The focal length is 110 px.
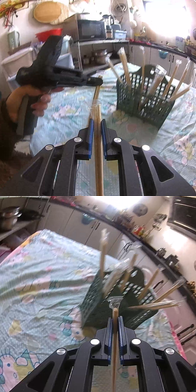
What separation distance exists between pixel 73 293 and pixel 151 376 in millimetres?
290

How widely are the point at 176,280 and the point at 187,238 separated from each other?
1011mm

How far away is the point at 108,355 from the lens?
69mm

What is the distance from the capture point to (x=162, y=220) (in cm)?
137.9

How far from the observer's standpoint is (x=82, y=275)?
1.275ft

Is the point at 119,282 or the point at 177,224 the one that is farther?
the point at 177,224

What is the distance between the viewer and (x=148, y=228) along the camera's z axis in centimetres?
170.4

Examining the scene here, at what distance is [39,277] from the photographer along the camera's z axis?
0.924 ft

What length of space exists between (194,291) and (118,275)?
3.366ft

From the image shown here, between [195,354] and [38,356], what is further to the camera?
[195,354]

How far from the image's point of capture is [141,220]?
1.71 meters

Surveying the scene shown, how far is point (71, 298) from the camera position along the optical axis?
29.2 cm

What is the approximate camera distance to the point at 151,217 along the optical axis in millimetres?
1649

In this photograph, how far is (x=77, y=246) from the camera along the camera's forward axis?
544 mm

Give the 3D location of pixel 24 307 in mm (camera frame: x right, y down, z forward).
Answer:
(-171, 28, 207)

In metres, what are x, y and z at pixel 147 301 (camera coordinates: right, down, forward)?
(0.140, 0.021, 0.286)

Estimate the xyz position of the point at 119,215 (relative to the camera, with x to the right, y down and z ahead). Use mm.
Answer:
(351, -1490, 1614)

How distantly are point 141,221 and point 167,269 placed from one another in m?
1.76

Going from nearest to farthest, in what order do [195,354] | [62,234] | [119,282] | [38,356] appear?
1. [38,356]
2. [119,282]
3. [195,354]
4. [62,234]

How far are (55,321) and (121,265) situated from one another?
0.613ft

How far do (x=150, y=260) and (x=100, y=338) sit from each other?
936 millimetres

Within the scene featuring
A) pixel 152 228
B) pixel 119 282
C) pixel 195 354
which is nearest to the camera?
pixel 119 282

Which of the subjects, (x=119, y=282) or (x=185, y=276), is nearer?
(x=119, y=282)
